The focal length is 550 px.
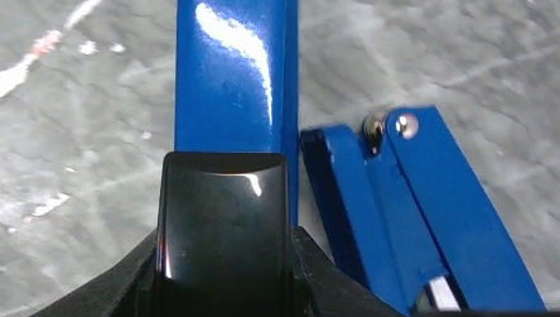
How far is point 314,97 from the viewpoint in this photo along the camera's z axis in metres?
0.164

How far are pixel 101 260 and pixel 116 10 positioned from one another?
0.243 ft

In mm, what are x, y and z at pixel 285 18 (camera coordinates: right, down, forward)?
(1, -30, 120)

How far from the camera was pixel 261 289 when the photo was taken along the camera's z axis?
0.350 feet

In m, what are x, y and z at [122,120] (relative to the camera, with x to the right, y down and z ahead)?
(-0.047, -0.011, 0.160)

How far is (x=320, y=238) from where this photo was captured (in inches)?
6.56

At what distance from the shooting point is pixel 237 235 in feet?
0.351

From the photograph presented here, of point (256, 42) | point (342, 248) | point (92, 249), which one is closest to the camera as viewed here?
point (256, 42)

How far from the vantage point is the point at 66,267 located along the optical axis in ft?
0.529

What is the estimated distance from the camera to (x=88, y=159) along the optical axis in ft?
0.525

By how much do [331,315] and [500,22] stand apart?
0.396 ft

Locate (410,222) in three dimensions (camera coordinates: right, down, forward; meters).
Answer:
(0.032, 0.016, 0.138)

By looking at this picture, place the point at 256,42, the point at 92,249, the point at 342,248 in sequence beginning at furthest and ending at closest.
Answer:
the point at 92,249 → the point at 342,248 → the point at 256,42

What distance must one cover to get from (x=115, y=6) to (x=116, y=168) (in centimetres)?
4.7

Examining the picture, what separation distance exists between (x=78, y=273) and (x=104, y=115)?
4.8 cm

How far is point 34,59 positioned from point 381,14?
4.05 inches

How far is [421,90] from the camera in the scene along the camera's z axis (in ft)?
0.546

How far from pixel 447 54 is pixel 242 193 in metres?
0.090

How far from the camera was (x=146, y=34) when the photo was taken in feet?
0.522

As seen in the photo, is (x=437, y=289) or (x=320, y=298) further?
(x=437, y=289)

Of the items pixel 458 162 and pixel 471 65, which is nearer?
pixel 458 162

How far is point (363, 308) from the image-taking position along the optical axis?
0.087 m
